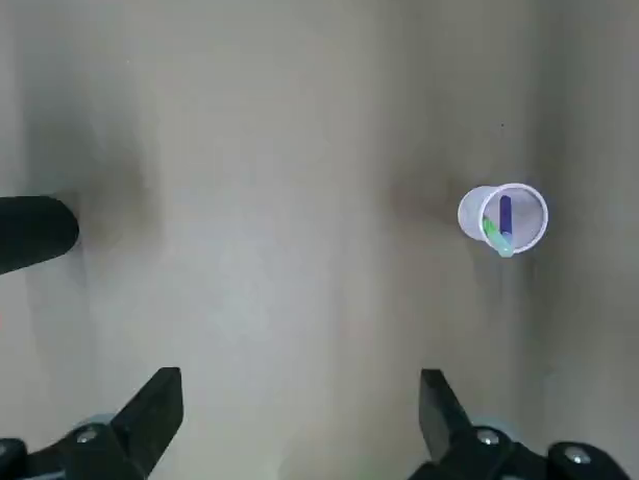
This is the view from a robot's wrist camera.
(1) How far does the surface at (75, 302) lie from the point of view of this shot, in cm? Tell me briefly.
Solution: 63.5cm from the camera.
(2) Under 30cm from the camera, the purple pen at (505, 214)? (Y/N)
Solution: N
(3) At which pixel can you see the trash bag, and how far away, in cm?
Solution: I don't see the trash bag anywhere in the frame.
